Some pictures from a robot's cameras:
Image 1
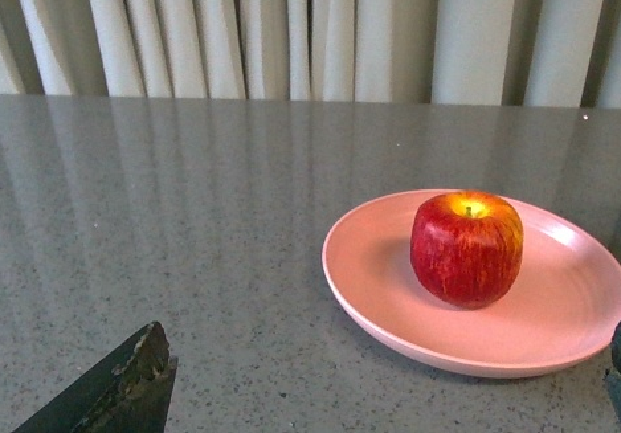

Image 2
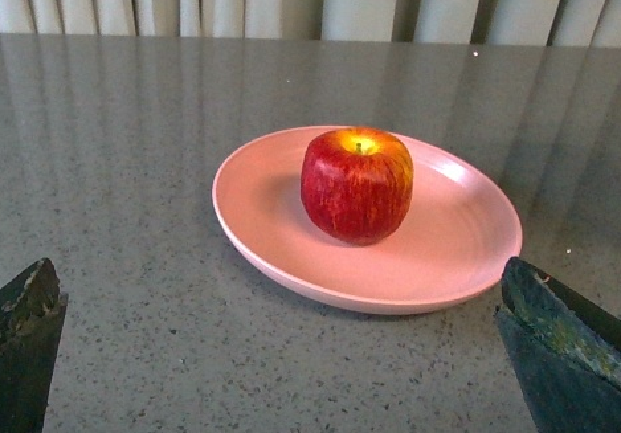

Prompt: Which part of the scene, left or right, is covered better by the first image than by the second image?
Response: left

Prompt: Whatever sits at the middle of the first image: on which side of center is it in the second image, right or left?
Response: left

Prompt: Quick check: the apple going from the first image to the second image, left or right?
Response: left

